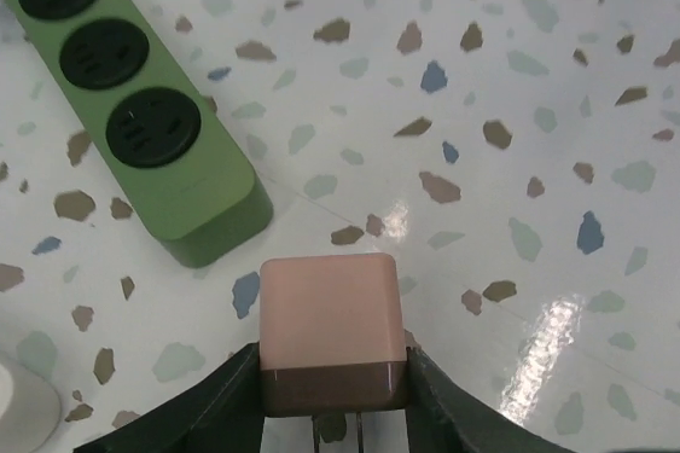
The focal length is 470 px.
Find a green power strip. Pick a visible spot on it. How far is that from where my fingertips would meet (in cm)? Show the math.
Where the fingertips would meet: at (335, 356), depth ≈ 14.8 cm
Green power strip: at (193, 190), depth ≈ 17.4 cm
Forward = object depth - fingertip depth = 17.4 - 14.8 = 2.6 cm
Right of the fingertips ≈ -5.4 cm
Down from the fingertips ≈ -5.7 cm
Distance = √(forward² + right² + down²) = √(2.6² + (-5.4)² + (-5.7)²) = 8.3 cm
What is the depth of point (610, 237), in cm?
19.8
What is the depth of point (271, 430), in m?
0.174
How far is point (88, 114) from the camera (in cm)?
18.5
